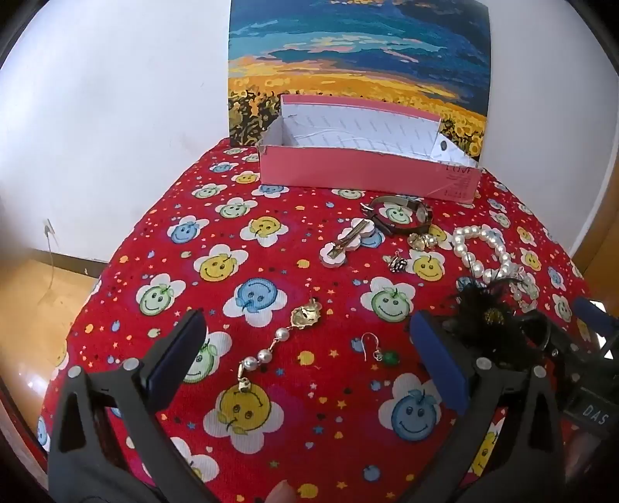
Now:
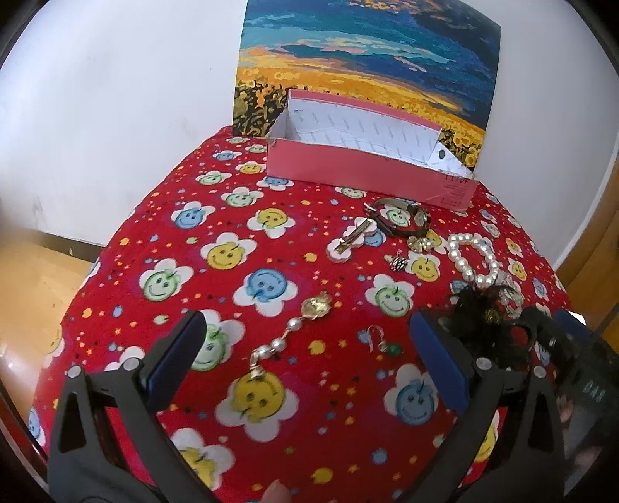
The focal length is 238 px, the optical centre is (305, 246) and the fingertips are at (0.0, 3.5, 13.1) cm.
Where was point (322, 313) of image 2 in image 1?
[311, 322]
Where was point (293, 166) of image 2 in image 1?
[287, 172]
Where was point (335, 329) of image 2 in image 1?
[326, 338]
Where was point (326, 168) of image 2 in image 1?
[321, 171]
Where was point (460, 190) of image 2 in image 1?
[464, 181]
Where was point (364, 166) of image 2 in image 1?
[361, 165]
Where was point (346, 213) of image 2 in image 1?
[342, 215]
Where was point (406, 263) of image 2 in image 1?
[406, 263]
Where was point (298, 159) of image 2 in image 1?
[291, 164]
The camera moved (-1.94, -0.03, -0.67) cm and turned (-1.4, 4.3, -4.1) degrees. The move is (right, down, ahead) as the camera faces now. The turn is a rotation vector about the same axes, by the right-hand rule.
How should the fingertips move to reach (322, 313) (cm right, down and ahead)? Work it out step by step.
Same point in image 1: (311, 322)
Lens distortion: small
Corrected for the turn = (311, 322) rotated by (1.4, -4.3, 4.1) degrees = (288, 315)
Parallax in x = 288 − 322 = -34 px
Pixels from centre = 288 − 305 = -17 px
Depth = (focal length × move right − pixels from centre × move ahead) / parallax = (238 × (-1.94) − (-17) × (-0.67)) / (-34) = (-461.72 − 11.39) / (-34) = -473.11 / (-34) = 13.9 cm
Right of the camera = (x − centre x) × depth / focal length = (322 − 305) × 13.9 / 238 = 1.0 cm
Down from the camera = (y − centre y) × depth / focal length = (313 − 246) × 13.9 / 238 = 3.9 cm
Offset = (right, down, depth) − fingertips = (1.0, 3.9, 13.9) − (0.0, 3.5, 13.1) = (1.0, 0.4, 0.8) cm
Would closing now pinch that exact spot? maybe
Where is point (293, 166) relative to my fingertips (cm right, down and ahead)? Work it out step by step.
Same point in image 1: (287, 172)
Lens distortion: small
Corrected for the turn = (287, 172) rotated by (1.4, -4.3, 4.1) degrees = (274, 163)
Parallax in x = 274 − 293 = -19 px
Pixels from centre = 274 − 305 = -31 px
Depth = (focal length × move right − pixels from centre × move ahead) / parallax = (238 × (-1.94) − (-31) × (-0.67)) / (-19) = (-461.72 − 20.77) / (-19) = -482.49 / (-19) = 25.4 cm
Right of the camera ≈ -1.3 cm
Down from the camera ≈ -8.9 cm
Offset = (right, down, depth) − fingertips = (-1.3, -8.9, 25.4) − (0.0, 3.5, 13.1) = (-1.3, -12.4, 12.3) cm
Would closing now pinch that exact spot? no
